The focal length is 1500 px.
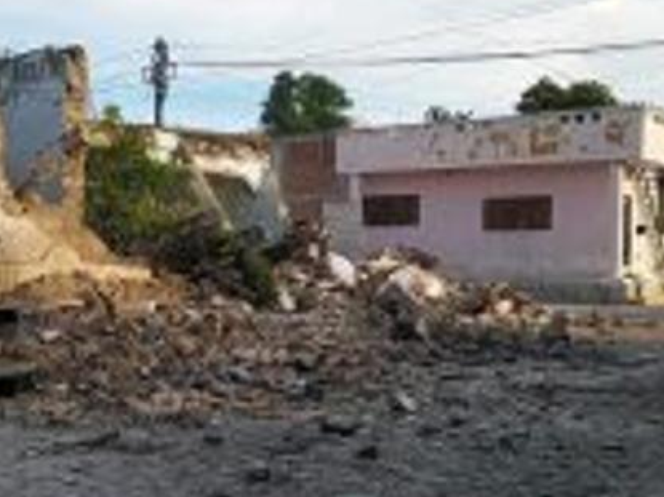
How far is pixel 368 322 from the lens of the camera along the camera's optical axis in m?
17.6

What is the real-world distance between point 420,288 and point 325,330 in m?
3.87

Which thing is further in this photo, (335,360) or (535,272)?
(535,272)

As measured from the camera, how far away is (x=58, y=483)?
29.2ft

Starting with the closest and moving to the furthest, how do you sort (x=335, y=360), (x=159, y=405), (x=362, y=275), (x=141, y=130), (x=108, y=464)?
(x=108, y=464) < (x=159, y=405) < (x=335, y=360) < (x=362, y=275) < (x=141, y=130)

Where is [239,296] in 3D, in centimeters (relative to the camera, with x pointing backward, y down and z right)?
(-1835, 59, -113)

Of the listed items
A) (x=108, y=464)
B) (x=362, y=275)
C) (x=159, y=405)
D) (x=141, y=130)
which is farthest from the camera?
(x=141, y=130)

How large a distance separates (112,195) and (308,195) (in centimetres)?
1581

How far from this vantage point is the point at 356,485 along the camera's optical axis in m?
8.85

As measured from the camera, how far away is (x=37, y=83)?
21.4 m

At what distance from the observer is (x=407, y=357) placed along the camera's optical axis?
51.3ft

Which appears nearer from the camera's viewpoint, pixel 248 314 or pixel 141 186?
pixel 248 314

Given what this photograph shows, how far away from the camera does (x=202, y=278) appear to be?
18882mm

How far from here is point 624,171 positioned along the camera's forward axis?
107 ft

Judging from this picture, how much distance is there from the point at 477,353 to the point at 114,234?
7364 mm

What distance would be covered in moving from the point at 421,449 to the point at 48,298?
7060 millimetres

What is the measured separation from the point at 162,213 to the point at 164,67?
2040 centimetres

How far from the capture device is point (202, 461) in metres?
9.62

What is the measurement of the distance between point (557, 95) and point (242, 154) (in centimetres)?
2161

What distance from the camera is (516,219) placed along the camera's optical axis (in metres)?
34.1

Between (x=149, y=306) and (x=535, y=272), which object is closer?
(x=149, y=306)

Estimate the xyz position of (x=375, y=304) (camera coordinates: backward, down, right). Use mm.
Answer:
(-18797, 697, 535)

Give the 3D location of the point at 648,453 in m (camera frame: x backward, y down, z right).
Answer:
(-10.23, 1.37, 2.11)
